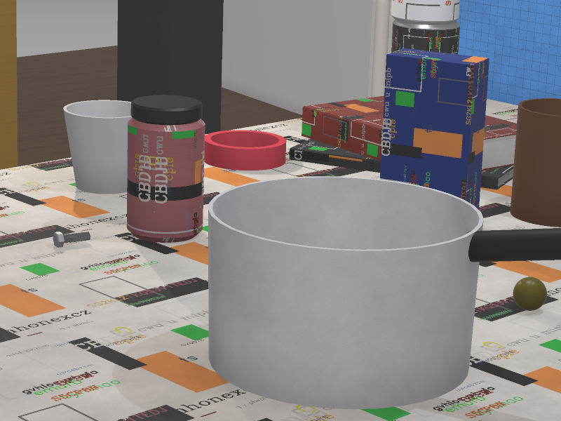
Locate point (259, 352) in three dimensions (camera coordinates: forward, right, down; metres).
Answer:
(1.133, -0.015, 0.099)

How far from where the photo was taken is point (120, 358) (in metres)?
1.20

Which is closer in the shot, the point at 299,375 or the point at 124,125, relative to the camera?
the point at 299,375

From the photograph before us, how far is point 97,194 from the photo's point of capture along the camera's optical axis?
1.65 metres

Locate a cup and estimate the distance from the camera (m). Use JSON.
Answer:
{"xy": [99, 144], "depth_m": 1.624}

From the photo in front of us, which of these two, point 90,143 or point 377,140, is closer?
point 90,143

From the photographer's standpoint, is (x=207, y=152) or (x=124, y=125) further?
(x=207, y=152)

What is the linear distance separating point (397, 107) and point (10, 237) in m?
0.38

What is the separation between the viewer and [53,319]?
1.28 metres

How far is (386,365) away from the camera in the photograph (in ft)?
3.67

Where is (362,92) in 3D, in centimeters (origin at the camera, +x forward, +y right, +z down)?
(550.1, 27.8, -39.9)

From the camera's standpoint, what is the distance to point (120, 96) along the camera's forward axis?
422.5 cm

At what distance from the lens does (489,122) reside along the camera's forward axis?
5.950ft

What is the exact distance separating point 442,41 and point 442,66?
0.26 meters

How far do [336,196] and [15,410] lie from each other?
32.3cm

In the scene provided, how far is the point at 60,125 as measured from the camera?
18.135 feet

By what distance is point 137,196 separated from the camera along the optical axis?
148.1cm

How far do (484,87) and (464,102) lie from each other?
3.6cm
